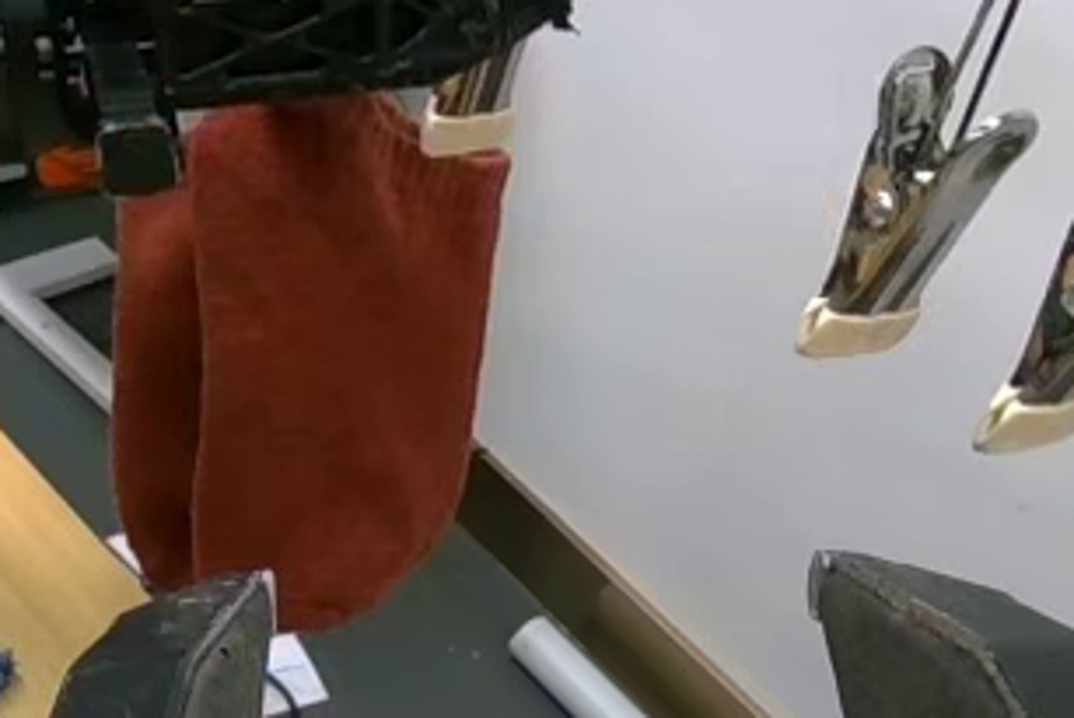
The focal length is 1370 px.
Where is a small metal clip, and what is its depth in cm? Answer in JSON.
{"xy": [925, 187], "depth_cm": 21.3}
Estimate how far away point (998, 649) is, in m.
0.078
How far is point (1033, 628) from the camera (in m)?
0.080
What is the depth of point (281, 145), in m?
0.315
